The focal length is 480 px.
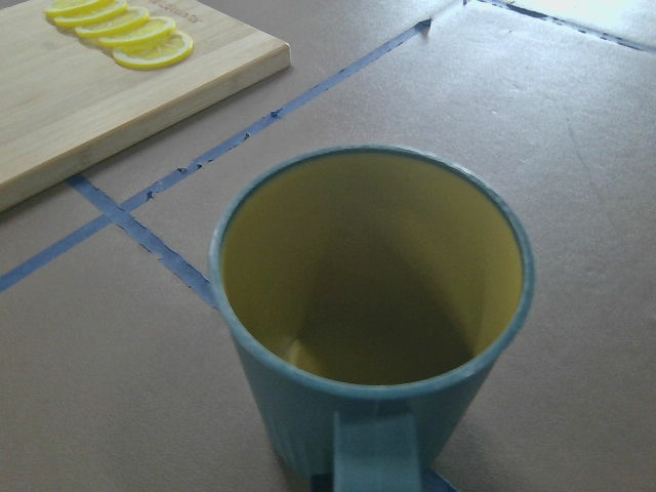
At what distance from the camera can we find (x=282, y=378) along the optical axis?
0.343ft

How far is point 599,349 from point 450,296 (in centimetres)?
9.2

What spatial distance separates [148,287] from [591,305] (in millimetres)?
213

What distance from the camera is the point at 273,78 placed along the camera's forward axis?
1.185 feet

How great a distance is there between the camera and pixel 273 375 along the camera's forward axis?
10.6cm

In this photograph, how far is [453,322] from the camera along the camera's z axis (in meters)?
0.168

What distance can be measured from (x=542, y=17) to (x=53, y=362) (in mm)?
457

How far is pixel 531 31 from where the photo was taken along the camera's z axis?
40.7cm

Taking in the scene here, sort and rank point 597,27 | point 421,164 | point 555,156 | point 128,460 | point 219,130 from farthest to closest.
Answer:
point 597,27 > point 219,130 > point 555,156 > point 128,460 > point 421,164

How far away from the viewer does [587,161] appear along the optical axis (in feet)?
0.960

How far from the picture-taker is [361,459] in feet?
0.322

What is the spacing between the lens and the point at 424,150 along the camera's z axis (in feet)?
0.989

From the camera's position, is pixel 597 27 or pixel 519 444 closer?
pixel 519 444

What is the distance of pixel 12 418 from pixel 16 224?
0.118 metres

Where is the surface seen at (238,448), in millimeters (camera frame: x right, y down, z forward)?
(-35, 77, 183)

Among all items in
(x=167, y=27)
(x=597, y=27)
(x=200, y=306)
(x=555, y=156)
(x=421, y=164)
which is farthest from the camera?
(x=597, y=27)

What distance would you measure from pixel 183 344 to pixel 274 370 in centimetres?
12.2

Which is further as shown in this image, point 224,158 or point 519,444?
point 224,158

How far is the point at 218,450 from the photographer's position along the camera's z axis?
18.3 cm

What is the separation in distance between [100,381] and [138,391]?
1.8 centimetres

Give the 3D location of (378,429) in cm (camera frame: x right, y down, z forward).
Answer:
(1.1, 3.9, 10.2)

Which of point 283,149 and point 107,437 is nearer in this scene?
point 107,437

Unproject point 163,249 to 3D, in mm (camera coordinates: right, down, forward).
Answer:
(-87, 0, 250)
